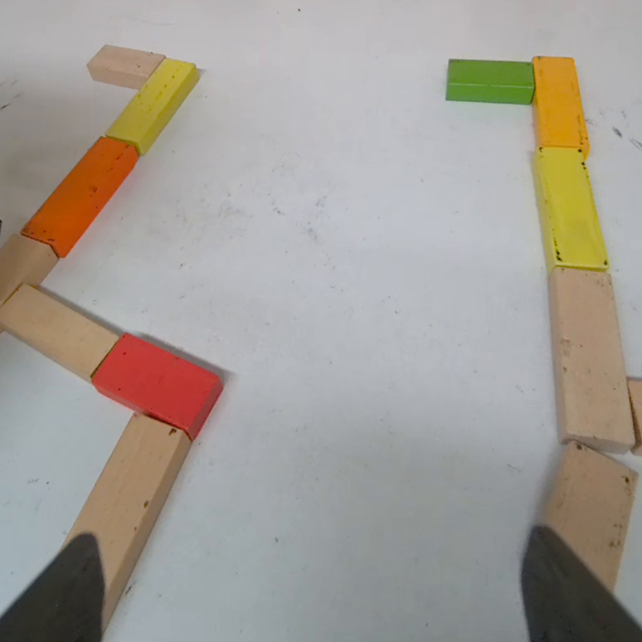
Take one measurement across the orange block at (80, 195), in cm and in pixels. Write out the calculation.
Real size ~ 9.0 cm
Edges: (44, 242), (123, 142)
Apparent size = sqrt((123 - 44)**2 + (242 - 142)**2) = 127 px
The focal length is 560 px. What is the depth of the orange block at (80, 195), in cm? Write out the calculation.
Distance from the camera = focal length * real size / apparent size = 560 * 9.0 / 127 = 39.7 cm
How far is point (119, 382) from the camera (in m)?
0.292
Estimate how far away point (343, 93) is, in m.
0.447
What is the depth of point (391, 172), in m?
0.389
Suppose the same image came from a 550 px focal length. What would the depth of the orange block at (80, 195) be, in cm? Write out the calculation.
Distance from the camera = focal length * real size / apparent size = 550 * 9.0 / 127 = 39.0 cm
